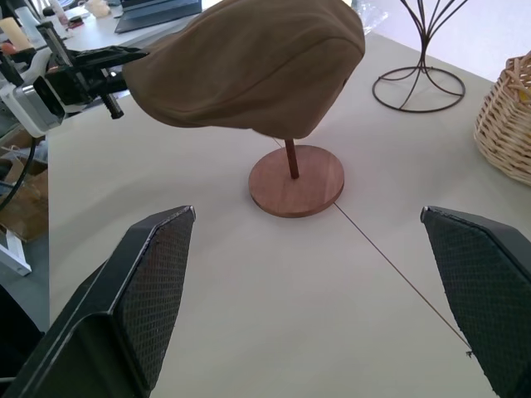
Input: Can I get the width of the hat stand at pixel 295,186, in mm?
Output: 139 mm or so.
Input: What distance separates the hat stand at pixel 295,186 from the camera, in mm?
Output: 476 mm, roughly.
